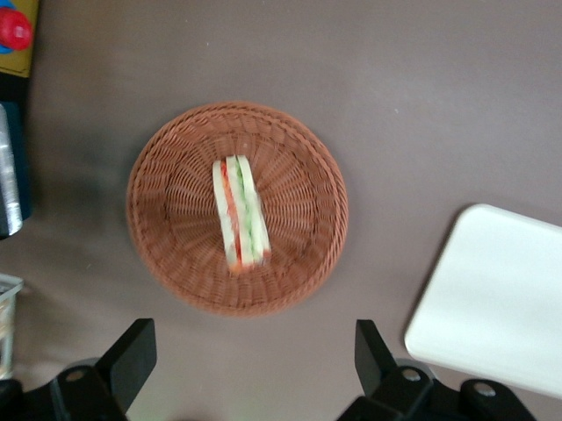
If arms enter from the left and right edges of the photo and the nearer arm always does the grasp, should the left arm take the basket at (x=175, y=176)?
Yes
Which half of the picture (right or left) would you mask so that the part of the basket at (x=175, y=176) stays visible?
Right
